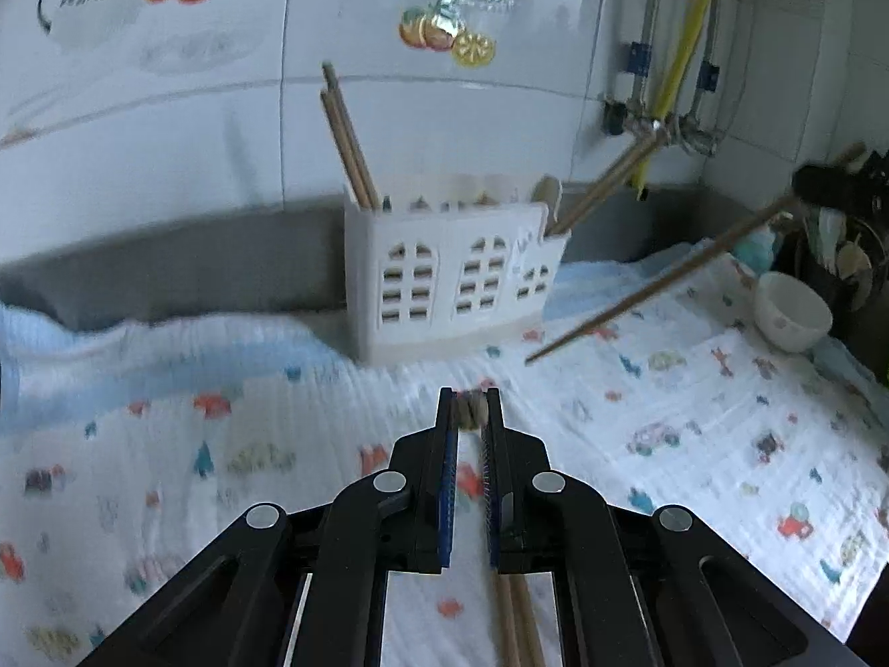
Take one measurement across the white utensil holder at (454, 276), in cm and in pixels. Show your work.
True size ≈ 15.3 cm
Edge pixels: (453, 176), (462, 352)
Size in pixels = √((462 − 453)² + (352 − 176)²) = 176 px
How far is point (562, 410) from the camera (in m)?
0.322
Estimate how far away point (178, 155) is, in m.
0.262
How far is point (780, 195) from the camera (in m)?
0.504
